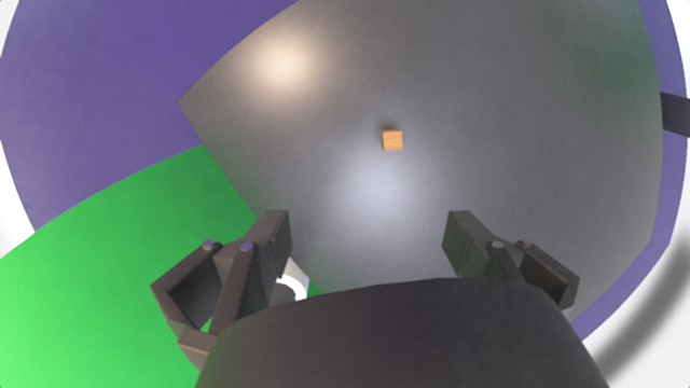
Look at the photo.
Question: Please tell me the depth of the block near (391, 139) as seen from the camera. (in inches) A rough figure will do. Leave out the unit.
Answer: 12

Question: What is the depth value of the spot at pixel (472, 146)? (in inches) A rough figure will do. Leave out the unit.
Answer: 13

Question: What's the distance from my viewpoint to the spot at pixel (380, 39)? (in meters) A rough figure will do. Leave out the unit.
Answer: 0.27

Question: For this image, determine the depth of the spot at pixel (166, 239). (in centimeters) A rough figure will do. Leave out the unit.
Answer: 45

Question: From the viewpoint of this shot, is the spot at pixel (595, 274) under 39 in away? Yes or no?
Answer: yes

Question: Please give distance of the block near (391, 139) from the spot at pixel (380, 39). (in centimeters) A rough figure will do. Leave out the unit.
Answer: 14

